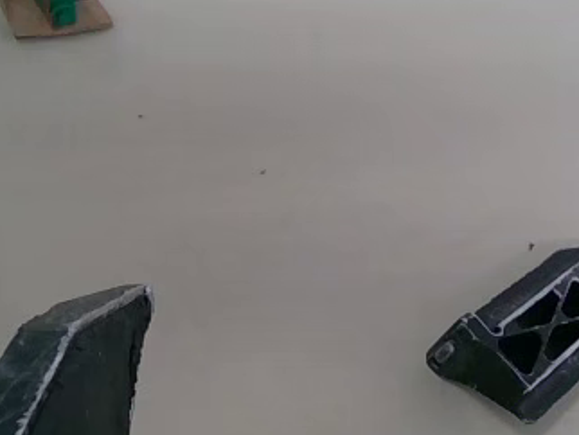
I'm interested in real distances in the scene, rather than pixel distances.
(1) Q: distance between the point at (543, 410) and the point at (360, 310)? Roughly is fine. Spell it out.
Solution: five centimetres
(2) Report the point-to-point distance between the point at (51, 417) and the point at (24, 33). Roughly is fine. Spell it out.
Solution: eighteen centimetres
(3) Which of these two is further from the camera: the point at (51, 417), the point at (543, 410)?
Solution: the point at (543, 410)
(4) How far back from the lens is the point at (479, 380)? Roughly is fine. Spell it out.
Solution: fifteen centimetres
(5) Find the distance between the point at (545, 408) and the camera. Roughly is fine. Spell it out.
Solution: fifteen centimetres
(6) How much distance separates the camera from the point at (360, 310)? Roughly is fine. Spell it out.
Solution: seventeen centimetres
